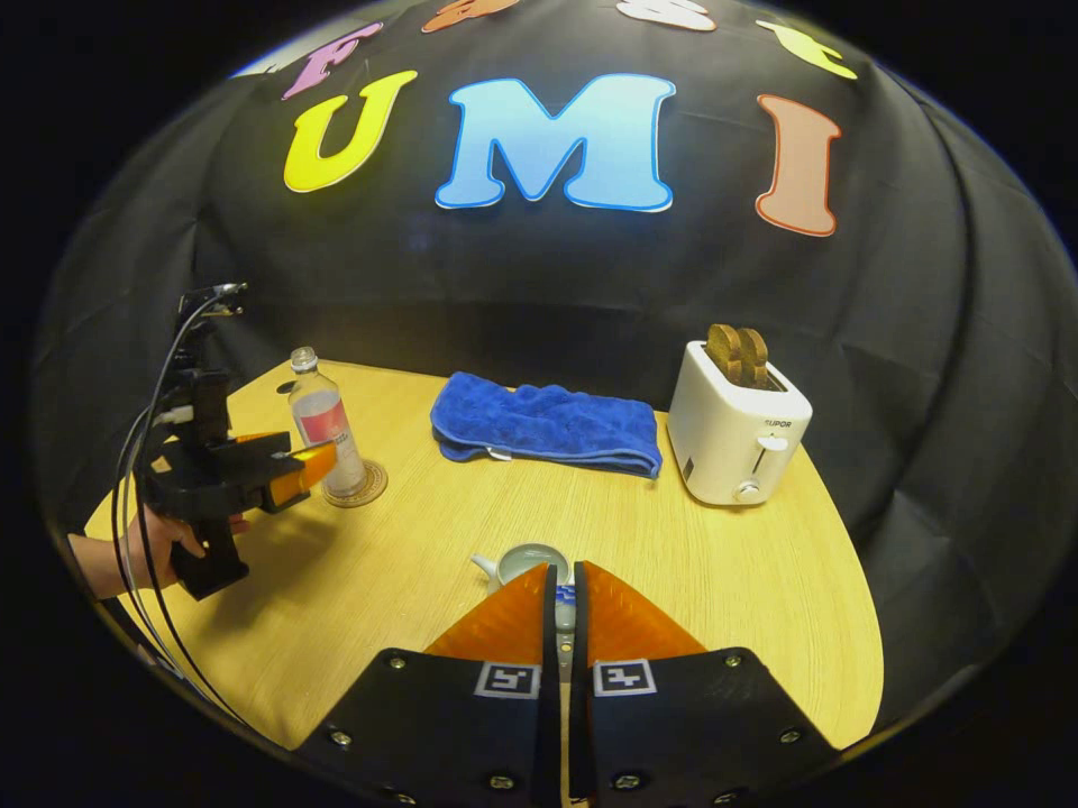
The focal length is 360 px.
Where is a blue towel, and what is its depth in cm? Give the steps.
Pixel: (557, 424)
Opposite edges: (431, 414), (656, 434)
Apparent size = √((656 − 431)² + (434 − 414)²) = 226 px
Actual size ≈ 33.2 cm
Distance = focal length × actual size ÷ apparent size = 360 × 33.2 ÷ 226 = 52.9 cm
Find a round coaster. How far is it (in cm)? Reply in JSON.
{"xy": [377, 478], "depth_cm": 41.9}
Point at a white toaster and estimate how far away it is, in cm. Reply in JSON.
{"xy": [737, 424], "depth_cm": 35.0}
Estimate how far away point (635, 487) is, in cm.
44.8
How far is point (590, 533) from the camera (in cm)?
37.3
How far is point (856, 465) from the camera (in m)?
0.496
